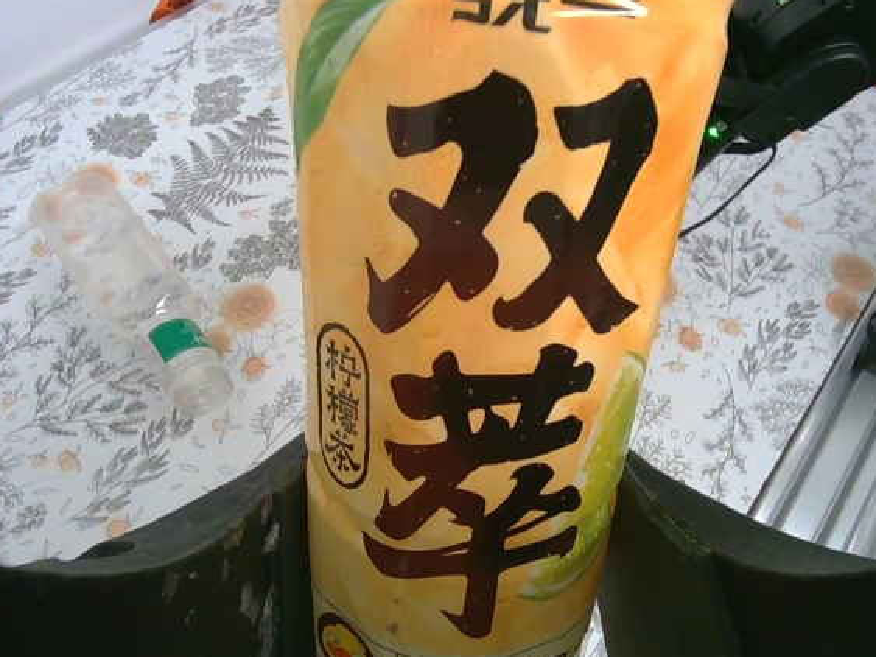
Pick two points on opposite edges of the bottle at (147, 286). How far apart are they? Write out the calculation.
Real span ≈ 6.4 cm
Endpoints: (103, 319), (175, 266)
Span in pixels = sqrt((175 - 103)^2 + (319 - 266)^2) = 89 px
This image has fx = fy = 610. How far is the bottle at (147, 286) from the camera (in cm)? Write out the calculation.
Depth = focal length * real span / span in pixels = 610 * 6.4 / 89 = 43.9 cm
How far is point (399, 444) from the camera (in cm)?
8.9
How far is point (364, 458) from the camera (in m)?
0.092
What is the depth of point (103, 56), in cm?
60.3
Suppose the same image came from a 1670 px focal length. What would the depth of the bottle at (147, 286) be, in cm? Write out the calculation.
Depth = focal length * real span / span in pixels = 1670 * 6.4 / 89 = 120.1 cm
